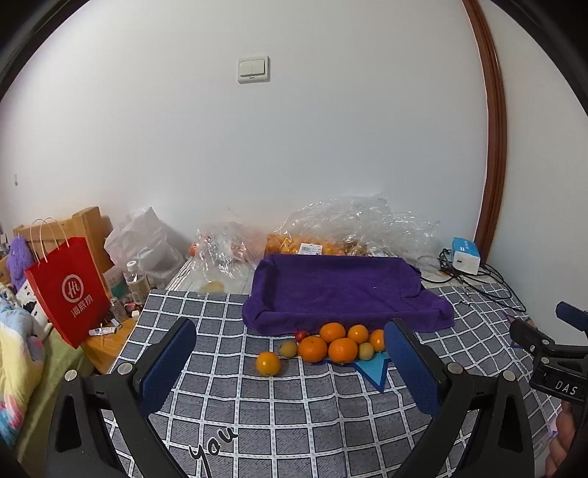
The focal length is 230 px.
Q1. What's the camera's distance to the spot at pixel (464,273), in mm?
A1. Around 505 mm.

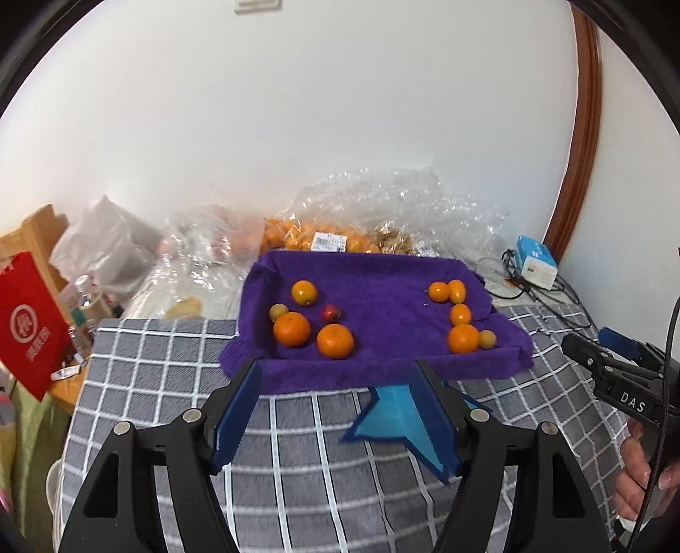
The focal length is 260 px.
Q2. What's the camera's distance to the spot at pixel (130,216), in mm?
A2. Around 465 mm.

